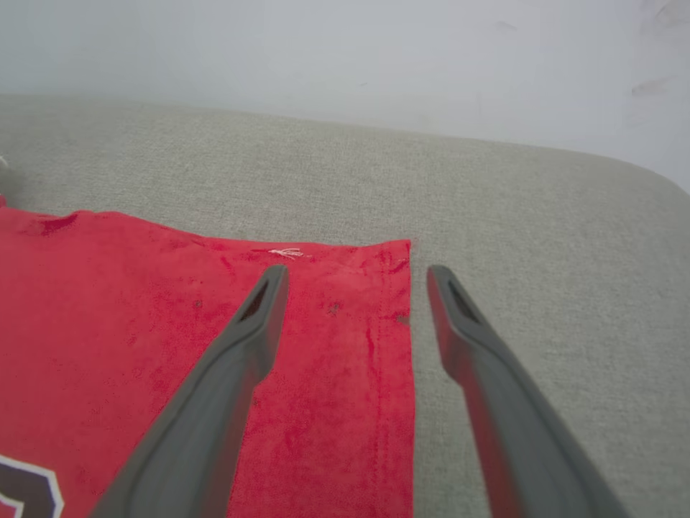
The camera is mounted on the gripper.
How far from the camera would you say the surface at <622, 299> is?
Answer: 22 cm
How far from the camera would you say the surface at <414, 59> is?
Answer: 45 cm
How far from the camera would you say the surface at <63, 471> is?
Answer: 15 cm
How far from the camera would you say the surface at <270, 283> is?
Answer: 10 cm
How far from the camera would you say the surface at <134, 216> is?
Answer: 25 cm
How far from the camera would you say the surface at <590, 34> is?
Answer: 40 cm
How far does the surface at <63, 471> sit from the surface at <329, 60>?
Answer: 49 cm
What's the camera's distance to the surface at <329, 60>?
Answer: 47 cm
